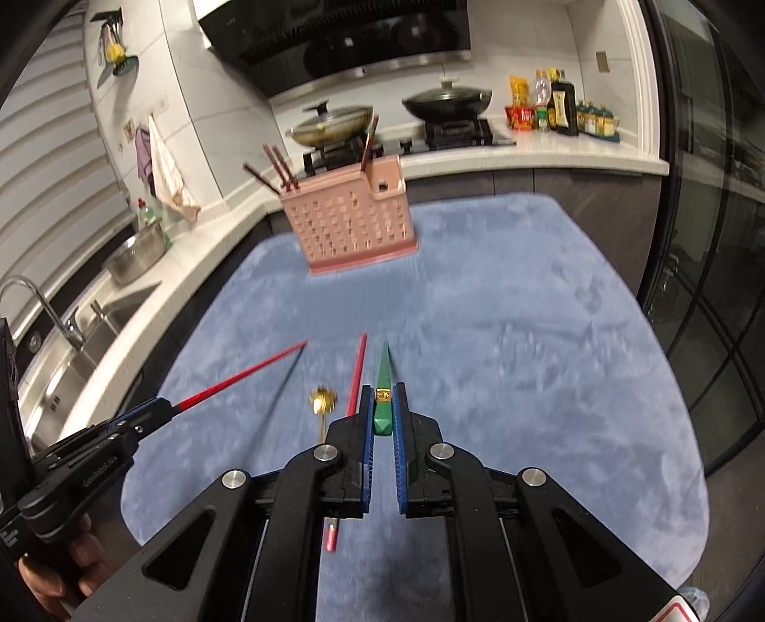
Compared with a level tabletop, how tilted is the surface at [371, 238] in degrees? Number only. 90
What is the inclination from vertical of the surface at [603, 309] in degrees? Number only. 90
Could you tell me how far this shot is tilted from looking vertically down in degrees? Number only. 50
